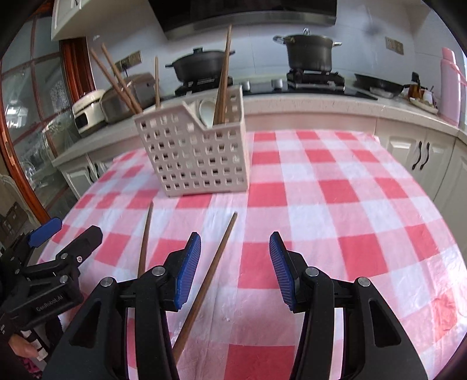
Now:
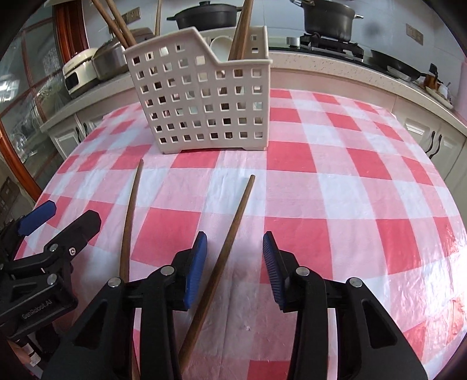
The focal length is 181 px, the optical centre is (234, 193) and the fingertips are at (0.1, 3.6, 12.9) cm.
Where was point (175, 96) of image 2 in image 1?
[175, 154]
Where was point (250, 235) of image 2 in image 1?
[231, 256]
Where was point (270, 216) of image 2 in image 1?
[247, 241]
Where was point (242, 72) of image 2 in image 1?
[222, 134]
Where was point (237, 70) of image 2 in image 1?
[218, 133]
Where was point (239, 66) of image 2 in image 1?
[219, 130]
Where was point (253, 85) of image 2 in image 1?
[231, 143]
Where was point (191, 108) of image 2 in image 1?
[187, 163]
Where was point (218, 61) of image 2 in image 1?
[203, 129]
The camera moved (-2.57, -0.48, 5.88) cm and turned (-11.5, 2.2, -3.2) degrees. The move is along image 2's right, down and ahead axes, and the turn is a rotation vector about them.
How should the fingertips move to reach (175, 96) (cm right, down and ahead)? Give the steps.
Same point in image 1: (175, 154)
Lens distortion: too large to triangulate
Estimated depth ≈ 16.6 cm
Right of the camera ≈ -6.3 cm
Down from the camera ≈ -10.3 cm
From the fingertips = (right, down, depth) - fingertips = (-6.3, -10.3, 16.6) - (0.1, 3.6, 12.9) = (-6.4, -13.9, 3.7) cm
Would closing now pinch that exact spot? no
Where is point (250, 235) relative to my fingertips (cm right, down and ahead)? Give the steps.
Same point in image 1: (231, 256)
Lens distortion: small
Corrected for the turn = (231, 256) rotated by (11.5, -2.2, 3.2) degrees = (222, 217)
Shift in x = 222 - 250 = -28 px
Pixels from centre = 222 - 234 = -12 px
Depth = (focal length × move right - pixels from centre × move ahead) / shift = (181 × (-2.57) - (-12) × 5.88) / (-28) = (-465.17 - (-70.56)) / (-28) = -394.61 / (-28) = 14.1 cm
Right of the camera = (x - centre x) × depth / focal length = (250 - 234) × 14.1 / 181 = 1.2 cm
Down from the camera = (y - centre y) × depth / focal length = (235 - 193) × 14.1 / 181 = 3.3 cm
From the fingertips = (right, down, depth) - fingertips = (1.2, 3.3, 14.1) - (0.1, 3.6, 12.9) = (1.1, -0.3, 1.2) cm
Would closing now pinch that exact spot? maybe
